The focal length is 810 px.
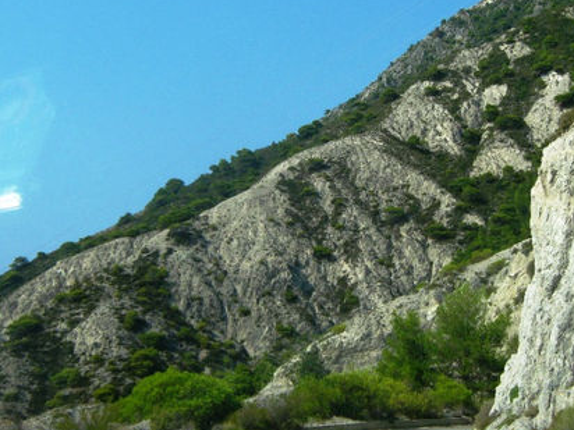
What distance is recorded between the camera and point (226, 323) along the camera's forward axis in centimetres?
7249

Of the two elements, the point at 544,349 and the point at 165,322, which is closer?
the point at 544,349

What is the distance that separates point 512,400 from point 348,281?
56.3 meters

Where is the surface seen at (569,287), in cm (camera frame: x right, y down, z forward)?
(563, 145, 1603)

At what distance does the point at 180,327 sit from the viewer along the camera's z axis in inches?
2741

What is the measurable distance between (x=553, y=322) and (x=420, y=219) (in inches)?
2506

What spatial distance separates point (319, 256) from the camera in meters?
77.5

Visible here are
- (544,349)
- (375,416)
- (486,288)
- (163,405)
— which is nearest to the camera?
(544,349)

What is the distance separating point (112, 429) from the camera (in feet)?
78.7

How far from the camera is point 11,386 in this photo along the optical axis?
198 ft

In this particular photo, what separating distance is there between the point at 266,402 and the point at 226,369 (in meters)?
32.4

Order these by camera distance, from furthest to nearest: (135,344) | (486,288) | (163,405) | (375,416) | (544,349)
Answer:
(135,344) > (486,288) > (375,416) > (163,405) > (544,349)

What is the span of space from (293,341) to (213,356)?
6854 millimetres

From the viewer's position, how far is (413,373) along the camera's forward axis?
49.9 metres

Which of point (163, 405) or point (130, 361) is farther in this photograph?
point (130, 361)

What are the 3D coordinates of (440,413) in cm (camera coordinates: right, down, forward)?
(826, 1065, 4366)

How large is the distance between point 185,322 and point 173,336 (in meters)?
2.72

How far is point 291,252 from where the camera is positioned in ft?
255

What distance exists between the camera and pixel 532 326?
18.4 metres

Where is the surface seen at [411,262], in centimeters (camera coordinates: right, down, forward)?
(1159, 439, 7507)

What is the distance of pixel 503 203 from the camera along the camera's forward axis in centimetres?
7466

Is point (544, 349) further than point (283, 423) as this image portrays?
No

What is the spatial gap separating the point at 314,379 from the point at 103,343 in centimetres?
3020
